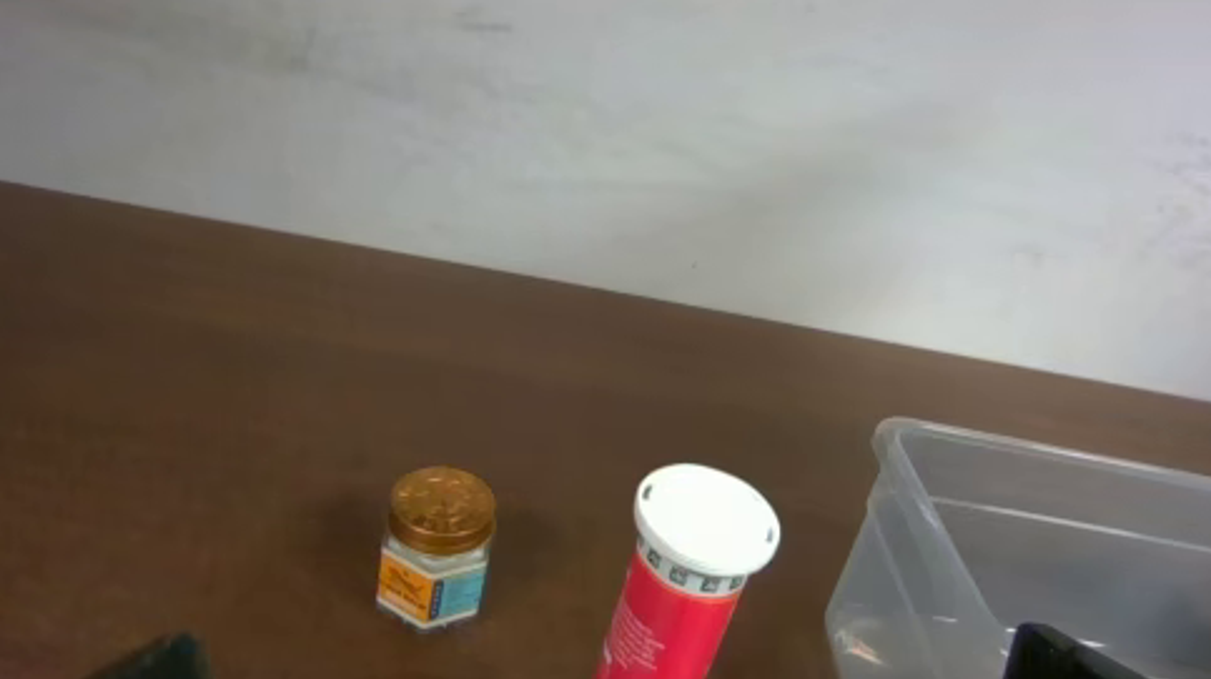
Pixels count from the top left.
Which side edge of the image is the small gold-lidded jar near column 442, row 499 not nearer to than the white cap near column 708, row 522, left or right?
(A) left
(B) right
=> B
With pixel x growing to the right, is the x of the white cap near column 708, row 522 minus the x of the small gold-lidded jar near column 442, row 499 positive or negative?
(A) negative
(B) positive
=> B
